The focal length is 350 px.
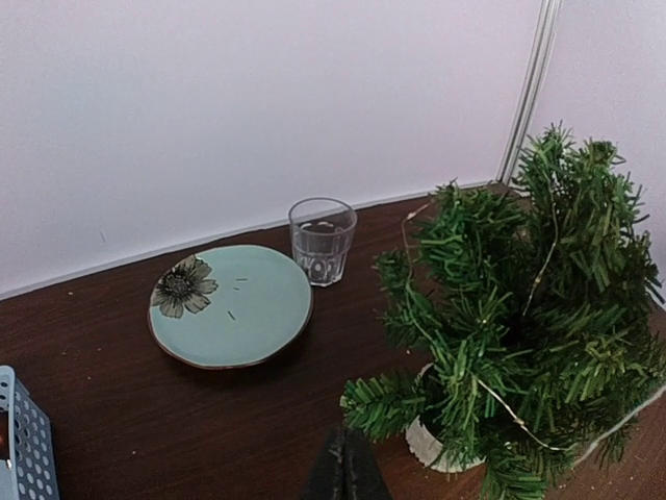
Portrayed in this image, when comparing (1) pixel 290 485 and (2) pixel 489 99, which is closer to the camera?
(1) pixel 290 485

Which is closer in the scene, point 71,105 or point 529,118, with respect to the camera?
point 71,105

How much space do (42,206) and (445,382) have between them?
53.2 centimetres

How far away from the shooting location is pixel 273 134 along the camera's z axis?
49.4 cm

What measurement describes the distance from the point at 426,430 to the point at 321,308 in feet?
0.689

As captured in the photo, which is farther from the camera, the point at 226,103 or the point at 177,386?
the point at 226,103

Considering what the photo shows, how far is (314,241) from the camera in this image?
1.343 ft

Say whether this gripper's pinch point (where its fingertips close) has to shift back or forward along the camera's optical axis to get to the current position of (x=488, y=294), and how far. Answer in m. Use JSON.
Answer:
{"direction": "forward", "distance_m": 0.075}

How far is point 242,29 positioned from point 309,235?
28.9 centimetres

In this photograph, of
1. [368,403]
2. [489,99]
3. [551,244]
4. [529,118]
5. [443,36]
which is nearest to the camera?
[551,244]

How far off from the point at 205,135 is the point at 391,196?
38.4cm

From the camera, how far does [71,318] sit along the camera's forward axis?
0.362 metres

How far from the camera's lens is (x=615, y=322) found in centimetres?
11.7

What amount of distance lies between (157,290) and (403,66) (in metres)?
0.507

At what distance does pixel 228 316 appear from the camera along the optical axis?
0.391m

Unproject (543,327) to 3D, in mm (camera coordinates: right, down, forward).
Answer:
(96, 32, 146)

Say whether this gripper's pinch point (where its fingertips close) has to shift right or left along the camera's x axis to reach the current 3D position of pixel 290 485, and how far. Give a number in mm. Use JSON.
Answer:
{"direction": "left", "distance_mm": 45}

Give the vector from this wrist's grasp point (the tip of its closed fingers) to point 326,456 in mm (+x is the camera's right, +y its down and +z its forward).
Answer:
(-5, -6, -18)

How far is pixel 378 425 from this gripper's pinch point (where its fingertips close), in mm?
100

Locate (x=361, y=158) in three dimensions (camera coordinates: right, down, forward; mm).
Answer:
(35, -179, 598)

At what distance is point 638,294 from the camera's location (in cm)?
11.8

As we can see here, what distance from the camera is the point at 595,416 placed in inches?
5.16

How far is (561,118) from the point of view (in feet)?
2.105

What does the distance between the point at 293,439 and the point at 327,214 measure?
0.280 metres

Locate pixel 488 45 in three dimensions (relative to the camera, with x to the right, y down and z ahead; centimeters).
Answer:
(29.3, -43.0, 56.7)

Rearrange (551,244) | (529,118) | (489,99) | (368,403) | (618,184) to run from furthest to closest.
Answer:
(529,118) > (489,99) > (368,403) > (551,244) > (618,184)

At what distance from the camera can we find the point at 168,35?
0.337 metres
